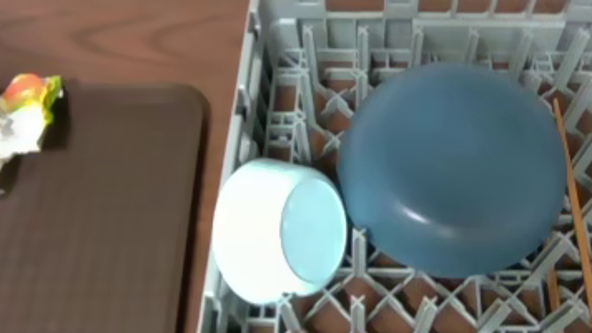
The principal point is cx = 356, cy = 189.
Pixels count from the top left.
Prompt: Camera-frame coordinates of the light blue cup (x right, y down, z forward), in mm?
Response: (-56, 30, 394)

